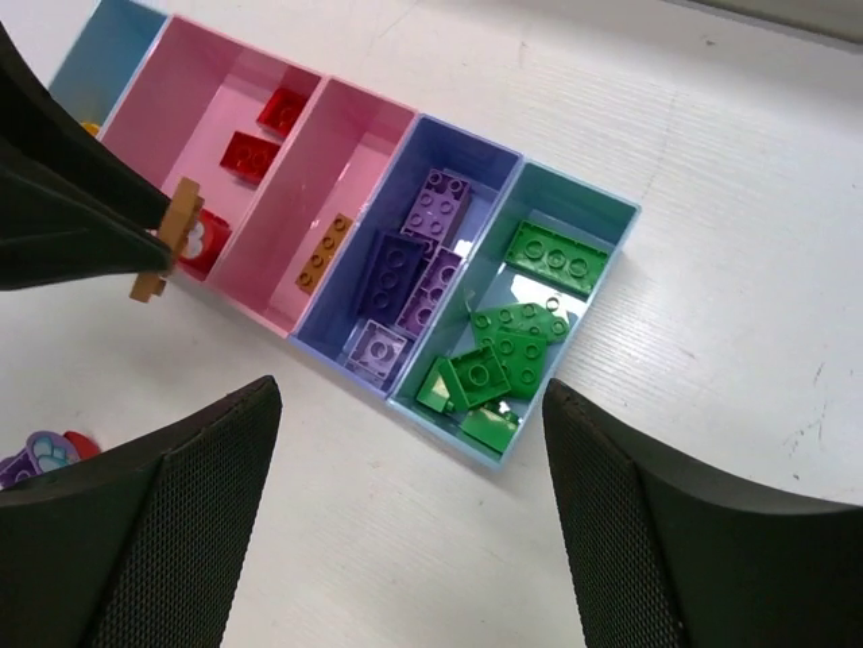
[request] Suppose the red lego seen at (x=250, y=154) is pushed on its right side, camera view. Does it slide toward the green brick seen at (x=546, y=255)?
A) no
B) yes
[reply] A) no
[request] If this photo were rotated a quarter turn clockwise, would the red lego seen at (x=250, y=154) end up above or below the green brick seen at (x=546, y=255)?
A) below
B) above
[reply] B) above
